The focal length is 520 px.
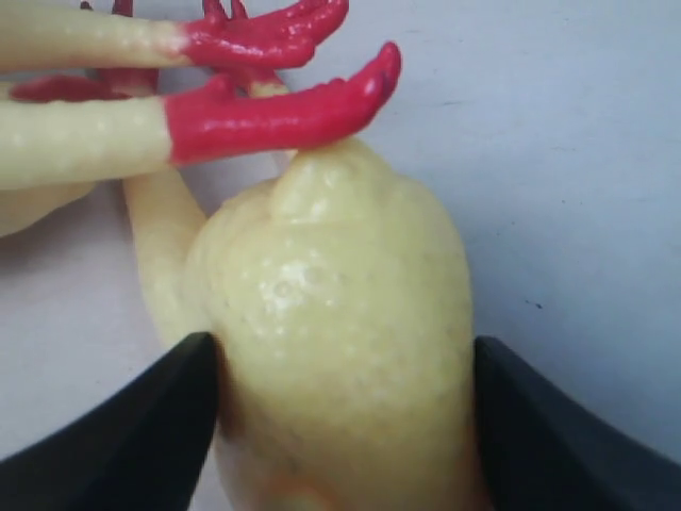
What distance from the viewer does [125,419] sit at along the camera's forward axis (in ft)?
0.265

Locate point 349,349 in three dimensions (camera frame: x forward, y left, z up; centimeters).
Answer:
(9.4, -0.2, -2.1)

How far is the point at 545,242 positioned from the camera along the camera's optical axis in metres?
0.216

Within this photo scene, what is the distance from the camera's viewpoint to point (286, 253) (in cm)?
10.0

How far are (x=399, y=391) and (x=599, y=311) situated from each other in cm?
14.8

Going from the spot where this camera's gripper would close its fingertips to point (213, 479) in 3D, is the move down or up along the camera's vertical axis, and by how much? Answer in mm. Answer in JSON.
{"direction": "down", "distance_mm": 36}

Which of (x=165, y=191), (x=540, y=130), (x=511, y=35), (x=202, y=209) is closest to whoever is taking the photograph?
(x=165, y=191)

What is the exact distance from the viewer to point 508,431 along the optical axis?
96mm

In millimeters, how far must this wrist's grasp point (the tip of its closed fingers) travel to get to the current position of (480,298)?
93

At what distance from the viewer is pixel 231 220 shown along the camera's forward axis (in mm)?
114

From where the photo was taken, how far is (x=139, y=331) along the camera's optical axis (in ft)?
0.521

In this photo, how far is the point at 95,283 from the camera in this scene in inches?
6.37

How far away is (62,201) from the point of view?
13.7cm

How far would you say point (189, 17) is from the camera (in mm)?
215

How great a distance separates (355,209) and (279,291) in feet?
0.072

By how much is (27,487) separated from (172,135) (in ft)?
0.190

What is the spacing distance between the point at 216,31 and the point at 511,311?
0.460 feet

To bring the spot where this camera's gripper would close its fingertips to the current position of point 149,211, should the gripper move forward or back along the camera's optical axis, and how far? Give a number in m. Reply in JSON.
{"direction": "forward", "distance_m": 0.031}

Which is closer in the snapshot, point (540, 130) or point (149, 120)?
point (149, 120)

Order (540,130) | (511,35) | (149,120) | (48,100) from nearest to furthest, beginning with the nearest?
1. (149,120)
2. (48,100)
3. (540,130)
4. (511,35)

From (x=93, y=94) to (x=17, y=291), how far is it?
0.204 ft

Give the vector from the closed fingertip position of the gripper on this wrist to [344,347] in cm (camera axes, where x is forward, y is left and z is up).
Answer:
(-2.6, 0.1, 1.1)

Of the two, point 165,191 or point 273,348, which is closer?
point 273,348

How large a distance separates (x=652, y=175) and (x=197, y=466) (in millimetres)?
241

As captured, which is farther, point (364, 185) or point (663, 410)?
point (663, 410)

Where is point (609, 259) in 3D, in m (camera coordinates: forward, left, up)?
(0.221, -0.113, -0.012)

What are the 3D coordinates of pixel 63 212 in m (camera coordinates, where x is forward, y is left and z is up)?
(0.169, 0.088, 0.006)
